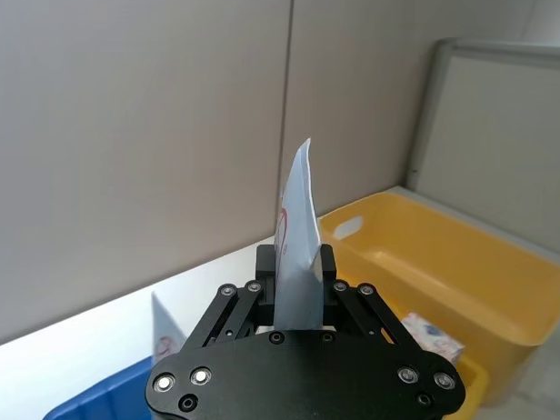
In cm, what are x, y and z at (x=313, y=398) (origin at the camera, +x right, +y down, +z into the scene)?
(0.9, 5.3, 9.9)

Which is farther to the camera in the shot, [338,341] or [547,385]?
[547,385]

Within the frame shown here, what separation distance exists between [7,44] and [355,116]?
1.763 ft

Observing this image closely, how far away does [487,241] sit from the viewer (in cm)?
52.0

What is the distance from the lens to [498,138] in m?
0.718

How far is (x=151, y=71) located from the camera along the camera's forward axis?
0.384 metres

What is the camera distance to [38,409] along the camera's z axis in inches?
13.81

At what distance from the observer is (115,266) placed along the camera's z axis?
1.535ft

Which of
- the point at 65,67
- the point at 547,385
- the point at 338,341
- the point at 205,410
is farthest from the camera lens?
the point at 547,385

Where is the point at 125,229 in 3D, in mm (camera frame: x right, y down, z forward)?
(-196, 25, 451)

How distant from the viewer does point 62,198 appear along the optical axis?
1.241 ft

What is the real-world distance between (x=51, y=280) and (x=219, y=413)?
40.7cm

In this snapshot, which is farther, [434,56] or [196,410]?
[434,56]

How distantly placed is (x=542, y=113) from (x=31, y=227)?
0.811 meters

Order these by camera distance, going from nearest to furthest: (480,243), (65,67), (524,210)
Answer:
(65,67)
(480,243)
(524,210)

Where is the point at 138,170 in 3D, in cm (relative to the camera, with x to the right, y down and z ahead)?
(-16.8, -4.7, 42.5)

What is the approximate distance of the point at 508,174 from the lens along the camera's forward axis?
720 millimetres

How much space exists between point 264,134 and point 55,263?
0.322 m

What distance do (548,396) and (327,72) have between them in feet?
1.748

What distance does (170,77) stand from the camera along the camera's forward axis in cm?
40.1

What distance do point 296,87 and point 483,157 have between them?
1.505ft

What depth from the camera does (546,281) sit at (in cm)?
47.4

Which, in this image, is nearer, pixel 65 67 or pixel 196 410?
pixel 196 410
